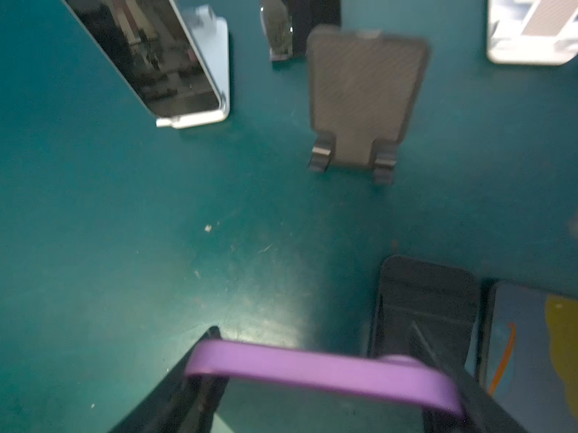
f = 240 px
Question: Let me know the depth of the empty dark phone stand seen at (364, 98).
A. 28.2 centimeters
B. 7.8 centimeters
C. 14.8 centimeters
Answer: C

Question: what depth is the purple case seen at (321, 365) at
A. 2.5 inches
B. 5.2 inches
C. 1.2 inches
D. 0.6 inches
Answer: A

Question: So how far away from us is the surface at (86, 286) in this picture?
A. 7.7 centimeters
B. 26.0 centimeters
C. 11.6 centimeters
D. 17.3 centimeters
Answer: B

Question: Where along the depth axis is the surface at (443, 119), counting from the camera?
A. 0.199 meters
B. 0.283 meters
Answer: A

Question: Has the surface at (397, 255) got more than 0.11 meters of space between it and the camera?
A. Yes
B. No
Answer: A

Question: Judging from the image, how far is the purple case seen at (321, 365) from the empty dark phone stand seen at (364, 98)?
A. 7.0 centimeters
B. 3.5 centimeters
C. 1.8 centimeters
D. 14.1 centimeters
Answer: D

